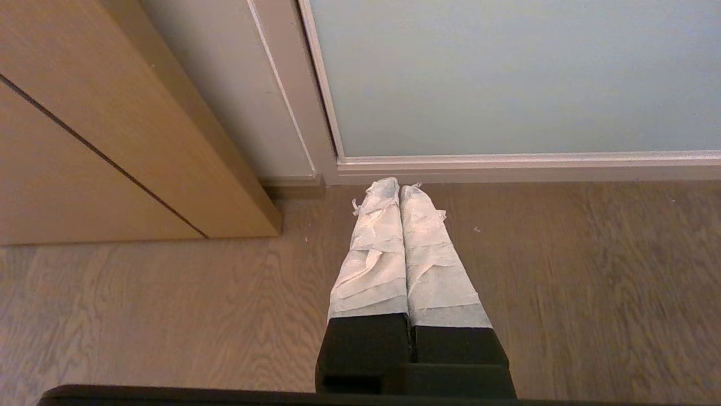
| viewer distance to pixel (697, 192) (inches) | 30.2 |
| depth to pixel (672, 34) (inches) | 18.9 |
| nearer to lens (pixel (543, 51) / pixel (98, 228)) | pixel (543, 51) |
| pixel (534, 260) vs pixel (311, 44) closest | pixel (311, 44) |
| camera-to-pixel (128, 278) distance (inches) | 30.7 |
| pixel (672, 34) ↔ pixel (543, 51) distance (inches) | 6.3 |
